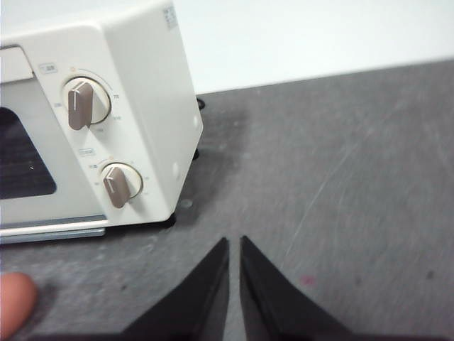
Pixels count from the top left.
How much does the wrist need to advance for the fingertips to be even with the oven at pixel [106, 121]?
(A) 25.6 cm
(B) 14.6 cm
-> B
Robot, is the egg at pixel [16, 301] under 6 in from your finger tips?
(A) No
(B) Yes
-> A
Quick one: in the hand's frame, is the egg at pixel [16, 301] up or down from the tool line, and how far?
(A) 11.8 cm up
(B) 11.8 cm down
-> B
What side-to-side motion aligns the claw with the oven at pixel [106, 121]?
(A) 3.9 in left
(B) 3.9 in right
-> A
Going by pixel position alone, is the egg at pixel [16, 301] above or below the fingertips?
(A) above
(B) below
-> B
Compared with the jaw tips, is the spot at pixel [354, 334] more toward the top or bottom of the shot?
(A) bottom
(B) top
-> A
